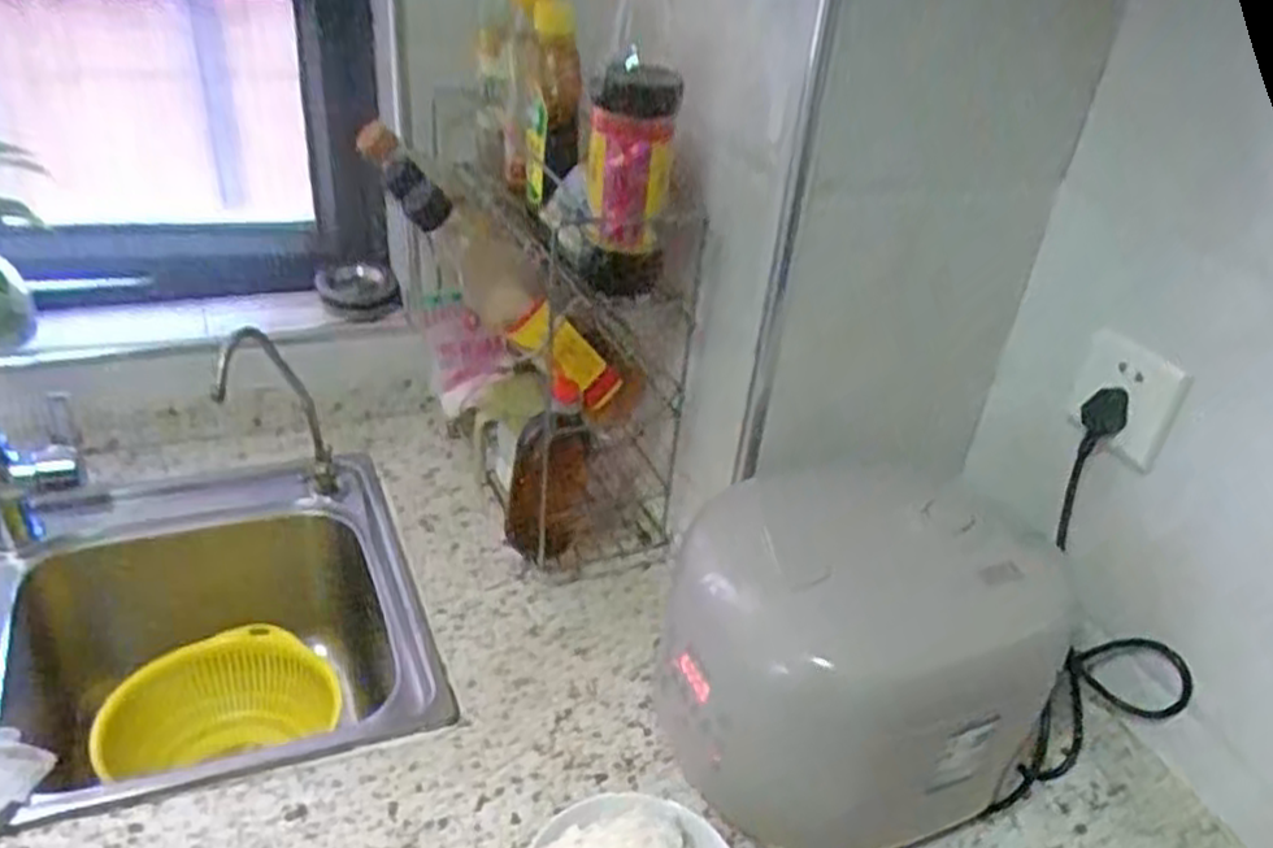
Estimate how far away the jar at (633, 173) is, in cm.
71.3
